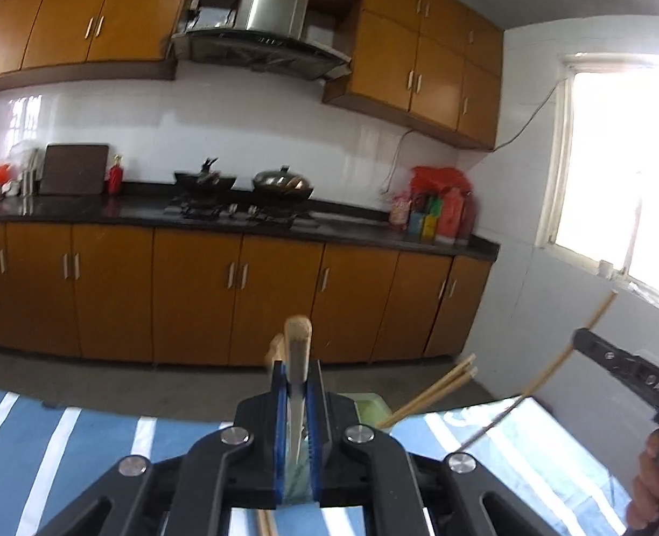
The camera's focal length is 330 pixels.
1. whats closer to the camera the spot at (445, 214) or the spot at (20, 304)
The spot at (20, 304).
2. In terms of distance to the camera, which is greater: the spot at (560, 223) or the spot at (92, 380)?
The spot at (560, 223).
3. Find the depth of the spot at (263, 34).
116 centimeters.
